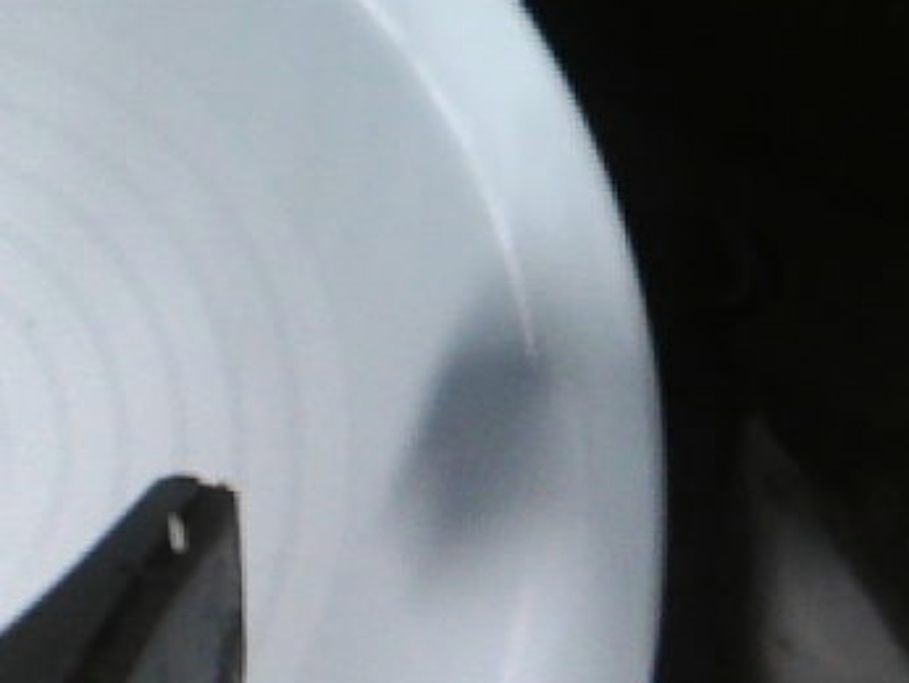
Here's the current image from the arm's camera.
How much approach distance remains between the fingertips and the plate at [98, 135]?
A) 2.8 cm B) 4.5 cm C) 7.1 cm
B
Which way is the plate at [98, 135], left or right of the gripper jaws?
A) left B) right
A
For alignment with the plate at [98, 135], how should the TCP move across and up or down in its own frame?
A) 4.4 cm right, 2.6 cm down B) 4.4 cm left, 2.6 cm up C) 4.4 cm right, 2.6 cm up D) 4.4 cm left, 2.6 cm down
B
